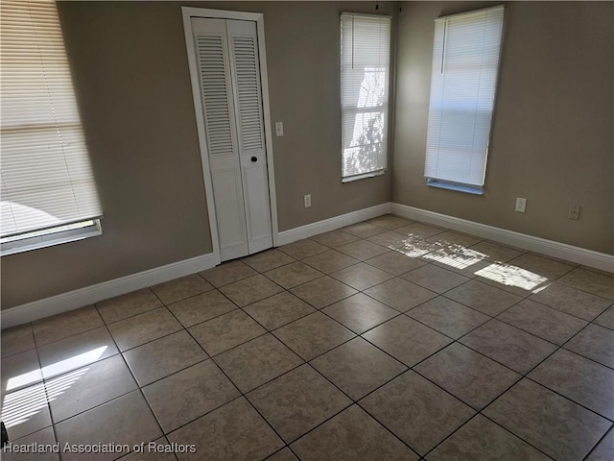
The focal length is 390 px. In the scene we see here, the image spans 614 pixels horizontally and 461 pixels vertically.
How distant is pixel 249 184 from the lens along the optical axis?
344 centimetres

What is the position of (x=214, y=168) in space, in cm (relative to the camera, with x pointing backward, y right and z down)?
(-320, -77, -51)

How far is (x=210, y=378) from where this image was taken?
208 cm

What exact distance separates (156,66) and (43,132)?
87 cm

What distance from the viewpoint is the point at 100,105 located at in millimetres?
2598

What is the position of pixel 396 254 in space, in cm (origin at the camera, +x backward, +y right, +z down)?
(-354, 82, 22)

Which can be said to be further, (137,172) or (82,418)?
(137,172)

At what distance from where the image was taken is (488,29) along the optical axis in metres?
3.29

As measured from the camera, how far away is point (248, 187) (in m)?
3.44

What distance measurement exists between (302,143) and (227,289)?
61.9 inches

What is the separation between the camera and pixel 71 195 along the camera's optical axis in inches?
103

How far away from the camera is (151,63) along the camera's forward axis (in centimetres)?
273

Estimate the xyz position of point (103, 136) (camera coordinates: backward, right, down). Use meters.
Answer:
(-2.65, -1.40, -0.64)

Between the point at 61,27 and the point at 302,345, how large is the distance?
8.02 feet

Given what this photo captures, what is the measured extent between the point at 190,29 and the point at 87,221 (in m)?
1.58

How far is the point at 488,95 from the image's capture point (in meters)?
3.42

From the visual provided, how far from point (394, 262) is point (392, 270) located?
158 millimetres

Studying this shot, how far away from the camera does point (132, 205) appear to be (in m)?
2.88

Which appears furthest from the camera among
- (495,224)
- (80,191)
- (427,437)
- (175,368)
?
(495,224)

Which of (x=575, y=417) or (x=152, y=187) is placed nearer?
(x=575, y=417)

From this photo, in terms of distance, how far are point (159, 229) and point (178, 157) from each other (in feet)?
1.93

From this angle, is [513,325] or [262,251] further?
[262,251]

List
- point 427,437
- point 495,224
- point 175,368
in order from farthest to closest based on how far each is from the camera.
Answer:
point 495,224 → point 175,368 → point 427,437
